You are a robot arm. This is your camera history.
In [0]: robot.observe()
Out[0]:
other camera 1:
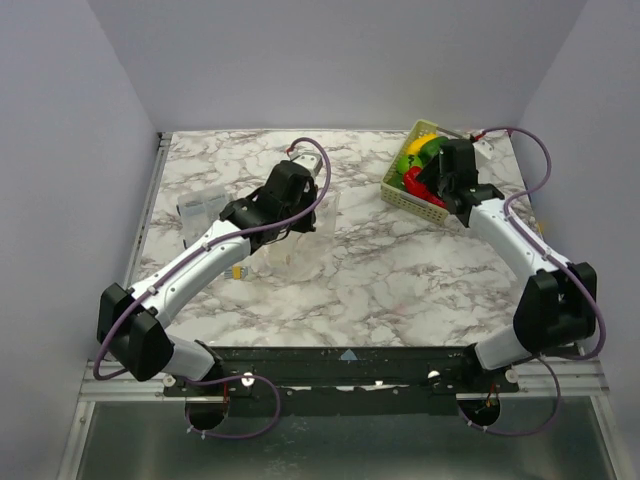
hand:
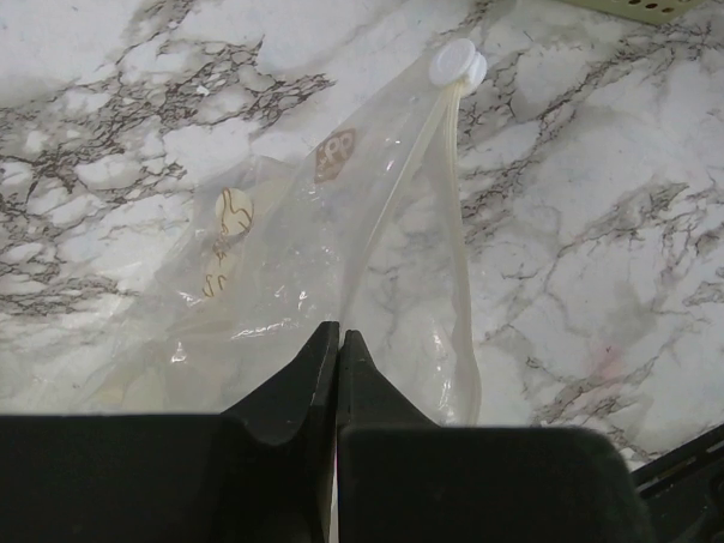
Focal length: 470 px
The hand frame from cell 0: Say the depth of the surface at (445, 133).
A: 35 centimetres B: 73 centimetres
A

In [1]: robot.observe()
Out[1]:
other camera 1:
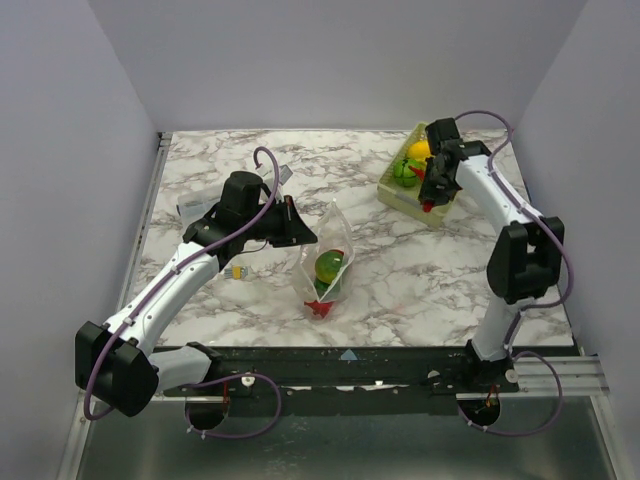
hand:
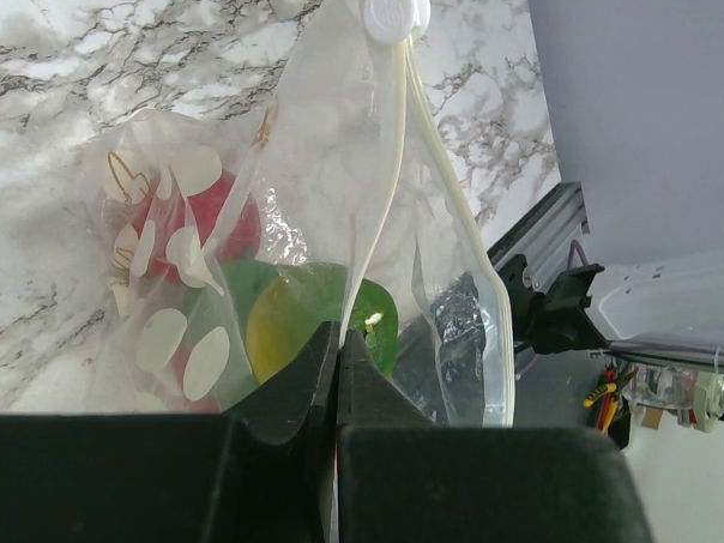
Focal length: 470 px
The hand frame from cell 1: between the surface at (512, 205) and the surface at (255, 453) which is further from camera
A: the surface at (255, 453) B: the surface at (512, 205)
B

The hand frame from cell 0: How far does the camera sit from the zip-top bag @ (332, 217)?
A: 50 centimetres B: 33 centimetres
B

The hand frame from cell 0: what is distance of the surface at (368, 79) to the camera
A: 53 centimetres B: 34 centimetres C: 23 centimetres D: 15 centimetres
B

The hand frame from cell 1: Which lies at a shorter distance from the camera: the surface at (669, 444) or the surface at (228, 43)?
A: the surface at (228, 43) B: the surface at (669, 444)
A

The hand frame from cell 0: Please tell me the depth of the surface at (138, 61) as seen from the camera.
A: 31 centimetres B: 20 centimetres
A

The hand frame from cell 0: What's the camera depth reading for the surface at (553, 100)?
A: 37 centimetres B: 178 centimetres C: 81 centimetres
A

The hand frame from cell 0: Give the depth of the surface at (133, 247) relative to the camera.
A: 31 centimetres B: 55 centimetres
A

